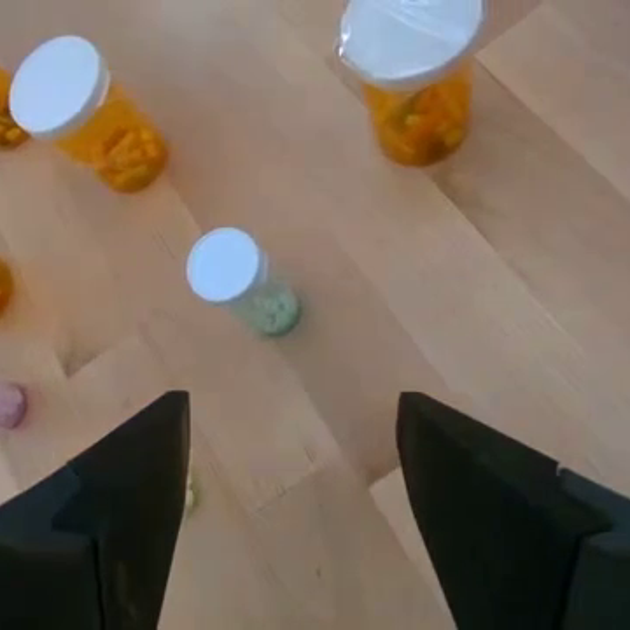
### Discarding the one that sits lower in the picture, which of the white cap at <60, 84> or the pale greenish bottle at <231, 279> is kept?
the white cap

### If this photo were mirrored left-to-right, would the pale greenish bottle at <231, 279> then appear to the left of the white cap at <60, 84>?
yes

### Seen from the camera, which direction should I sweep my arm to get from the white cap at <60, 84> over to the pale greenish bottle at <231, 279>: right or left?
right

